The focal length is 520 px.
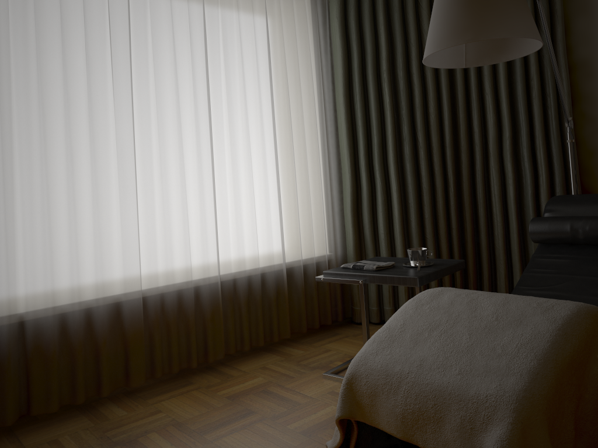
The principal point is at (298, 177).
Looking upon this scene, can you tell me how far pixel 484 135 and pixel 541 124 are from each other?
35 cm

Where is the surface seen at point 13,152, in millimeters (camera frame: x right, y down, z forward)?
(-1242, -109, 2245)

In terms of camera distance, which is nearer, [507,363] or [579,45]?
[507,363]

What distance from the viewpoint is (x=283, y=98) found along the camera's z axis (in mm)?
3243

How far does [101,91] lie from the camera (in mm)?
2494

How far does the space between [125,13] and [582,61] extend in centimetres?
291

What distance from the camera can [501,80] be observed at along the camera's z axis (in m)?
3.39

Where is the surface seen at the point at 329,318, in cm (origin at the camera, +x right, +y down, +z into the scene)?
(20, 91, 334)

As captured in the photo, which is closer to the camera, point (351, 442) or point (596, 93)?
point (351, 442)

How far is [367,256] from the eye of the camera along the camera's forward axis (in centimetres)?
345

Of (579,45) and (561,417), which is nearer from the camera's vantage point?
(561,417)

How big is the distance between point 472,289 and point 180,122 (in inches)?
85.4

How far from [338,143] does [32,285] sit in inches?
80.7

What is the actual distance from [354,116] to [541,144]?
122 cm

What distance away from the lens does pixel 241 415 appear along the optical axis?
7.09ft

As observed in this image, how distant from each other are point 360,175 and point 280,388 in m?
1.51

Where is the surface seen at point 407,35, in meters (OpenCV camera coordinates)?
(0.72, -0.95, 3.43)

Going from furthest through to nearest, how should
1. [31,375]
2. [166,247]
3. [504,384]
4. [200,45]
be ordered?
1. [200,45]
2. [166,247]
3. [31,375]
4. [504,384]

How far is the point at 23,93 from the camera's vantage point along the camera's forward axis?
2.26 meters

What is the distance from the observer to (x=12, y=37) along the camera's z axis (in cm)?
226

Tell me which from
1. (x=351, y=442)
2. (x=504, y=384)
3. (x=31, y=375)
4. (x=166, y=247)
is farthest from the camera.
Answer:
(x=166, y=247)

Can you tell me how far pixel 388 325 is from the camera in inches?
70.9

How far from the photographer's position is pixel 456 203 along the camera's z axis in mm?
3406
